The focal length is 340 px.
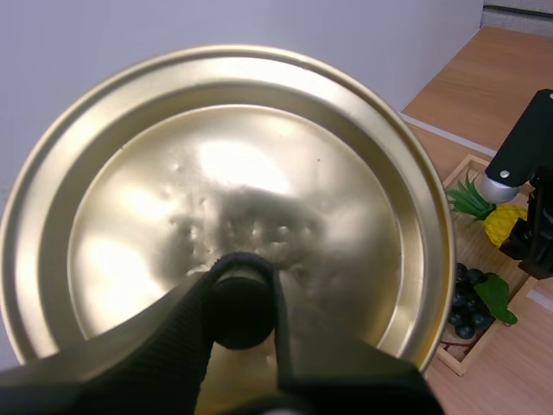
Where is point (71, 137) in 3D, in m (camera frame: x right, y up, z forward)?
(-0.099, 0.032, 0.156)

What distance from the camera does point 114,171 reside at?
0.166 metres

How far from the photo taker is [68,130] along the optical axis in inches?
6.10

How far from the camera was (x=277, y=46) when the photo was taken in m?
0.362

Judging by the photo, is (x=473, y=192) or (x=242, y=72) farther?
(x=473, y=192)

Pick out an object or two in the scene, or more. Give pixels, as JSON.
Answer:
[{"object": "lid", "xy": [258, 156]}]

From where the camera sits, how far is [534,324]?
386 millimetres

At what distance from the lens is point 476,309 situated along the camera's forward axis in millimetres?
375

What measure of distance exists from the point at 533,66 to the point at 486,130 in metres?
0.162

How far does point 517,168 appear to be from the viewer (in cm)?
28.1

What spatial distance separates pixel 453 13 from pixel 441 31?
33mm

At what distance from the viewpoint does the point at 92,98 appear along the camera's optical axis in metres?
0.156

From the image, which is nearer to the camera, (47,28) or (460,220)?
(47,28)

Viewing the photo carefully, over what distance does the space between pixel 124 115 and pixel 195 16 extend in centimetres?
17.3

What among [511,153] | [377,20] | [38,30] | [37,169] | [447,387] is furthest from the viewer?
[377,20]

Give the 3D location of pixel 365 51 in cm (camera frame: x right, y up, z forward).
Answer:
(11.7, 21.8, 46.9)

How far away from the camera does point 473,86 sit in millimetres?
590

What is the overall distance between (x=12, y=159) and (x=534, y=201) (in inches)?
17.20
